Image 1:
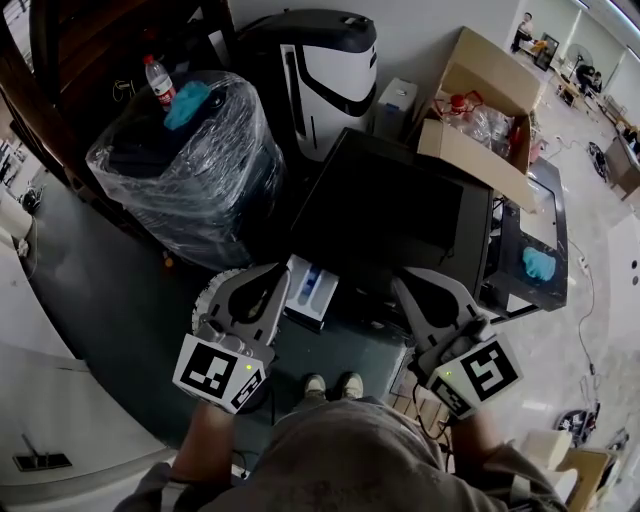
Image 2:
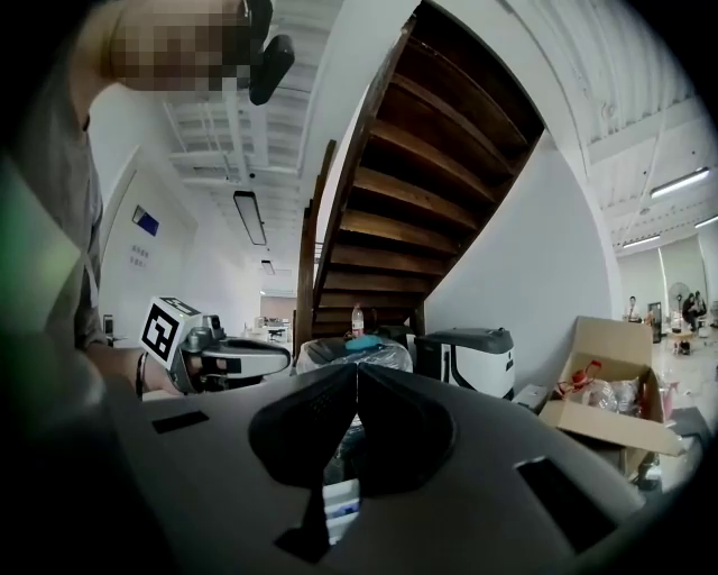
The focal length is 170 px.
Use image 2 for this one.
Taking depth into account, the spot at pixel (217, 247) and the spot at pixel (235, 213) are 0.54 meters apart.
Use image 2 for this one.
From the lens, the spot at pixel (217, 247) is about 1.96 meters away.
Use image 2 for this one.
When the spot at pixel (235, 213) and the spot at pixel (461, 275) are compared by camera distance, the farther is the spot at pixel (235, 213).
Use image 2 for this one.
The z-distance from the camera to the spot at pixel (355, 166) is 0.75 meters.
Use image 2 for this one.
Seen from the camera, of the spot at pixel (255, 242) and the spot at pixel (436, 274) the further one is the spot at pixel (255, 242).
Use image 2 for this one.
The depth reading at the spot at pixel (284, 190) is 1.70 meters.
